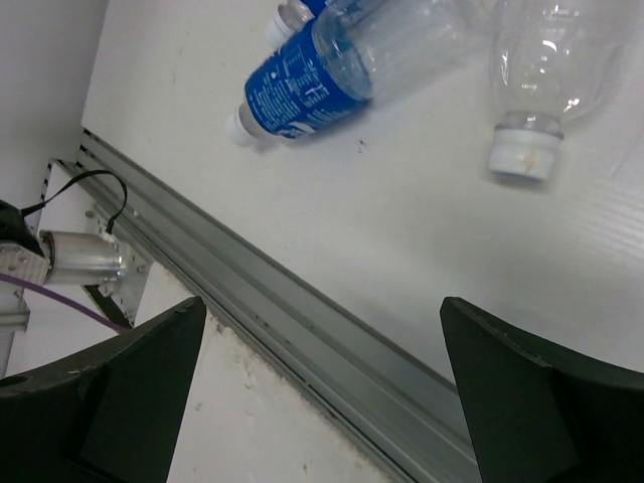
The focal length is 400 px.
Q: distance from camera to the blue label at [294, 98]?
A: ~263 mm.
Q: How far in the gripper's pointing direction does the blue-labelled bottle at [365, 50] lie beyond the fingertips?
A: ~224 mm.
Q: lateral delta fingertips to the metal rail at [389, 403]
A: Right 45 mm.
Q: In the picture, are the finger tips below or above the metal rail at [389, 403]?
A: Above.
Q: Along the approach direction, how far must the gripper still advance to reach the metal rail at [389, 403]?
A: ~16 mm.
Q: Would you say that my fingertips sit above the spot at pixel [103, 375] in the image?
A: Yes.
